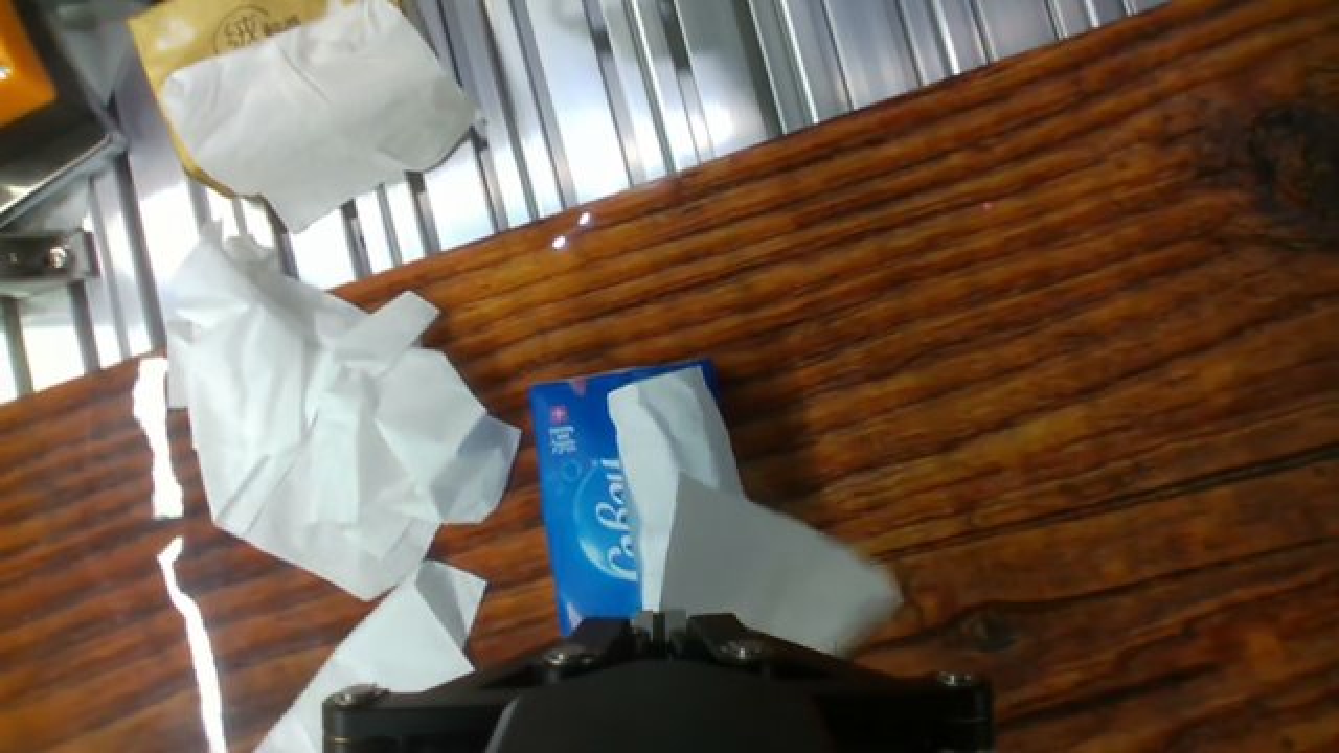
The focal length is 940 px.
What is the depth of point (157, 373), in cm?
52.0
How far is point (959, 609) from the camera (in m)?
0.49
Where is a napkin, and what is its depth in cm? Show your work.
Location: (327, 107)
Endpoints: (203, 167), (433, 56)
Size in pixels = sqrt((433 - 203)^2 + (167 - 56)^2) = 255 px
Actual size ≈ 12.7 cm
Depth = focal length * actual size / size in pixels = 940 * 12.7 / 255 = 46.8 cm
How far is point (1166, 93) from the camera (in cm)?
50.7
